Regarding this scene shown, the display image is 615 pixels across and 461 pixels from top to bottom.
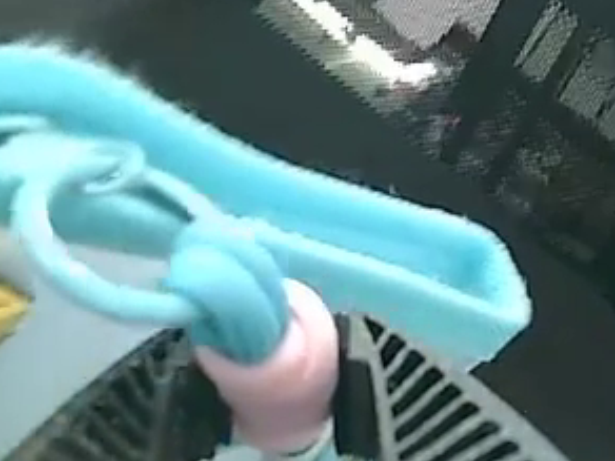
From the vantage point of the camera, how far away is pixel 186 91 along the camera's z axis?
1.745 ft

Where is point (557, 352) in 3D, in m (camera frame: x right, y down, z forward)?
(0.122, 0.060, 0.468)

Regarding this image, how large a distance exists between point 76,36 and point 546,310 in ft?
0.972

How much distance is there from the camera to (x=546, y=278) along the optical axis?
50.7 centimetres

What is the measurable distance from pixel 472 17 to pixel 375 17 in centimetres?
7.3

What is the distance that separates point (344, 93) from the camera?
0.587m

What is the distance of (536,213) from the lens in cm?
60.2

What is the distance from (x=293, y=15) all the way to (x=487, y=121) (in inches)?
6.04

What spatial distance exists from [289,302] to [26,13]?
1.502ft

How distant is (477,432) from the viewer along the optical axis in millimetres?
106

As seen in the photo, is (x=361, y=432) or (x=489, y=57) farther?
(x=489, y=57)

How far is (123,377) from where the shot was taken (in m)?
0.110

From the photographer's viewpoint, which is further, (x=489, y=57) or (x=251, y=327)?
(x=489, y=57)

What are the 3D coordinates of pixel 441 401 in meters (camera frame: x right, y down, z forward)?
(0.016, 0.020, 0.112)

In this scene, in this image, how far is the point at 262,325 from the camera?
0.387 feet

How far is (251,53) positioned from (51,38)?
0.396 feet

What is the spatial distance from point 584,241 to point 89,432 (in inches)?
20.89

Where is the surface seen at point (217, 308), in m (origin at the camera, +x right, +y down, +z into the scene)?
(-0.011, 0.009, 0.117)

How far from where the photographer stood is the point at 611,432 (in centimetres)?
43.9

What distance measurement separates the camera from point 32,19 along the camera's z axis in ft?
1.746
